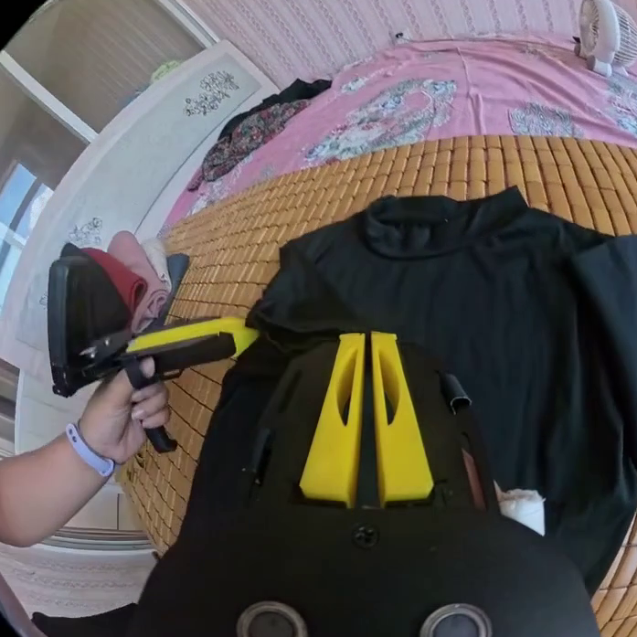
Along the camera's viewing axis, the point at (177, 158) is 965 mm out.
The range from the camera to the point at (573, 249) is 151 mm.
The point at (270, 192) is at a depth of 504 mm.
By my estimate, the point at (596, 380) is 111 mm from the camera.
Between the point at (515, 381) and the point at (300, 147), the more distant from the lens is the point at (300, 147).
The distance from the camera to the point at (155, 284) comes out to 501 mm.
